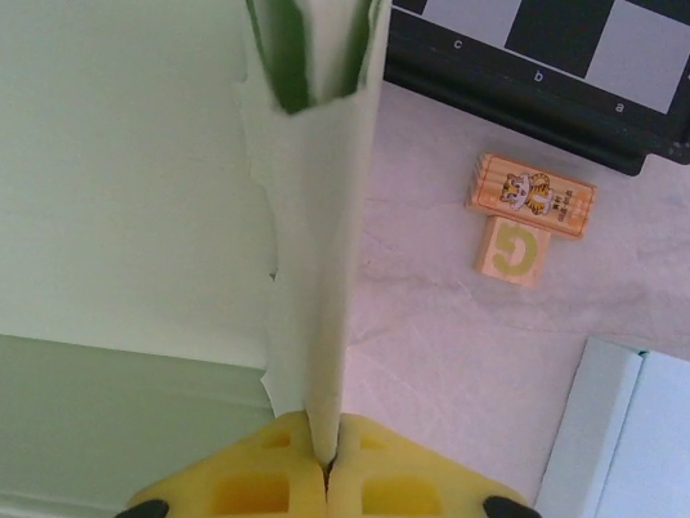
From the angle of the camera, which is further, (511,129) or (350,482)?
(511,129)

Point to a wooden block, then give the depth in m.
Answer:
[514,251], 0.261 m

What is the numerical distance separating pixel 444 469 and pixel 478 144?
22.8cm

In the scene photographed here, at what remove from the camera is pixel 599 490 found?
0.783 feet

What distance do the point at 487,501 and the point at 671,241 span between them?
0.272 m

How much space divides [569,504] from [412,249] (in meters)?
0.145

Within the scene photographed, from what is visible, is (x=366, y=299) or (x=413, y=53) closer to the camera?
(x=413, y=53)

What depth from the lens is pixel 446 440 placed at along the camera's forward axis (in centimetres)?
27.5

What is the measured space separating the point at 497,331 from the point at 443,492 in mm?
220

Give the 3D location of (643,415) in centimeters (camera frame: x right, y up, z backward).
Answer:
(13.6, -7.2, -23.8)

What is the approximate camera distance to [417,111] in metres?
0.270

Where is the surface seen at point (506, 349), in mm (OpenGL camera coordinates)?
(86, -49, -276)

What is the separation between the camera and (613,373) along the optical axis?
246 millimetres

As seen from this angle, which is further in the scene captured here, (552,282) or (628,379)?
(552,282)

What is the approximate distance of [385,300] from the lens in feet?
0.891

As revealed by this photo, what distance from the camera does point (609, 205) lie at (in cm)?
27.8

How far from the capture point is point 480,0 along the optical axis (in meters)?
0.230

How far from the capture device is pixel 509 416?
27.7 centimetres
